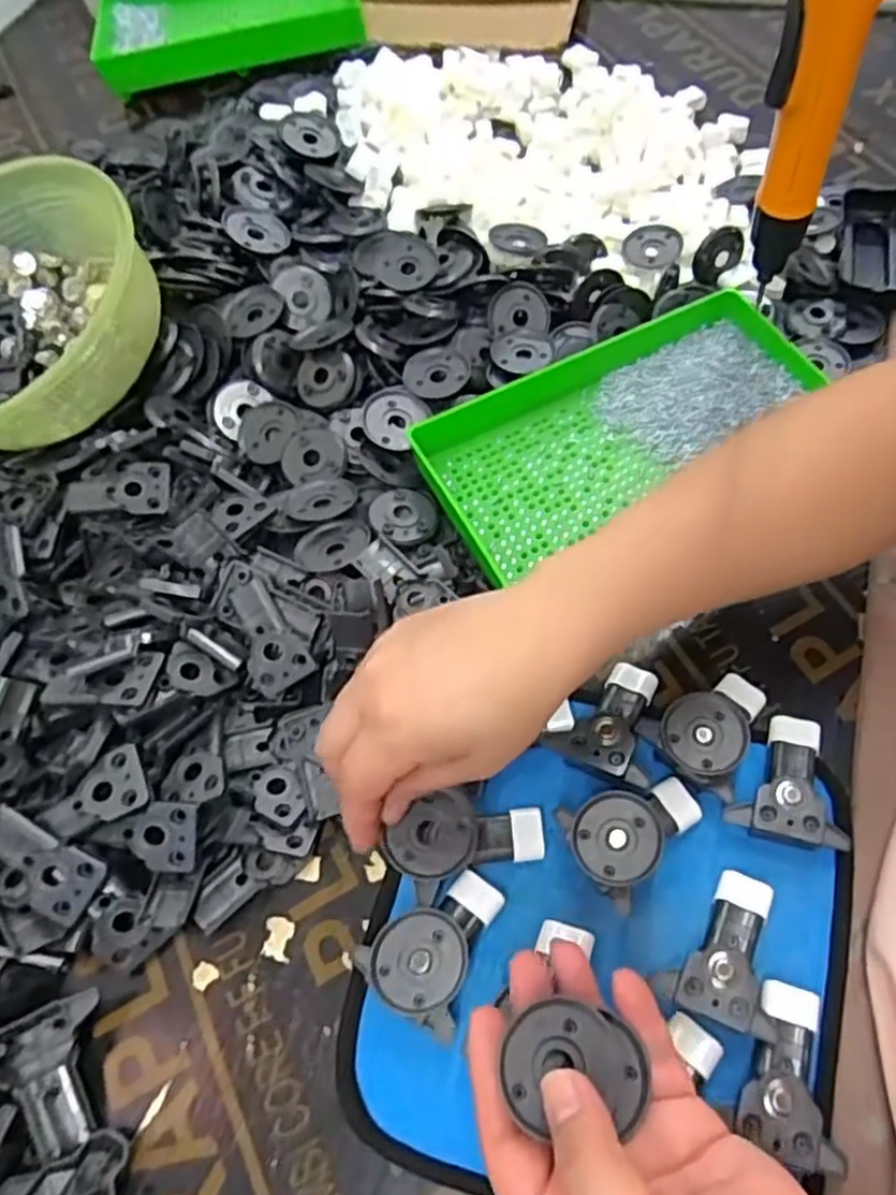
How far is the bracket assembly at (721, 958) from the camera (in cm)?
35.1
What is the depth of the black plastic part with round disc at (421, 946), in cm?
35.5
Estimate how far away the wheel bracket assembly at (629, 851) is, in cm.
37.1
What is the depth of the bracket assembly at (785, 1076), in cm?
32.4
